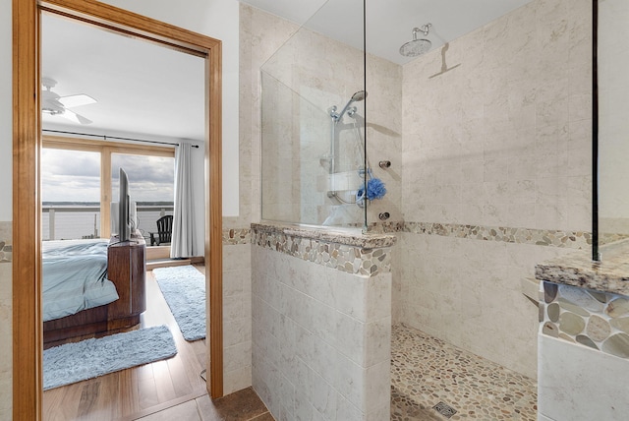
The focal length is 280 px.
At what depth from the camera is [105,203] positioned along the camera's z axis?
4.95 meters

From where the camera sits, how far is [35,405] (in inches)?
50.9

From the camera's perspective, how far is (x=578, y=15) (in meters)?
1.61

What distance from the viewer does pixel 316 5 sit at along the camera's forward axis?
1.81 meters

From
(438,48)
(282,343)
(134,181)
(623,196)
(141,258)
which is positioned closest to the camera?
(623,196)

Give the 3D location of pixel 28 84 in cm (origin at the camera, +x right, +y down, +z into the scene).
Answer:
(-131, -58, 126)

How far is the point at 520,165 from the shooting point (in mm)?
1881

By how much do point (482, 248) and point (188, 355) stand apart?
246cm

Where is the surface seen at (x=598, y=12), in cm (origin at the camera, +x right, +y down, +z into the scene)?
(61, -43, 60)

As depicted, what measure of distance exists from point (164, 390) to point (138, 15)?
223 cm

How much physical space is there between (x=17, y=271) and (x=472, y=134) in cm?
286

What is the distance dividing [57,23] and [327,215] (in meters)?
2.43

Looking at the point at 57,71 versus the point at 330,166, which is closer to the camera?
the point at 330,166

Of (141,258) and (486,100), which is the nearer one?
(486,100)

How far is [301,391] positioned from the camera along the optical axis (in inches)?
52.5

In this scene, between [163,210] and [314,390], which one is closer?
[314,390]

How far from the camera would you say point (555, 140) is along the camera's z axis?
1.72 meters

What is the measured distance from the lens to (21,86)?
1248 mm

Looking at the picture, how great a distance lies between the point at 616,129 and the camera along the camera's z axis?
2.00ft

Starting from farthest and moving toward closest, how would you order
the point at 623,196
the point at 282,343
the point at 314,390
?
the point at 282,343, the point at 314,390, the point at 623,196

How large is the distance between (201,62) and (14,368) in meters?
2.56

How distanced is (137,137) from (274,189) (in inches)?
184

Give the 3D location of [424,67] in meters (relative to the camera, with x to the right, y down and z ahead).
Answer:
(0.98, -1.28, 2.48)
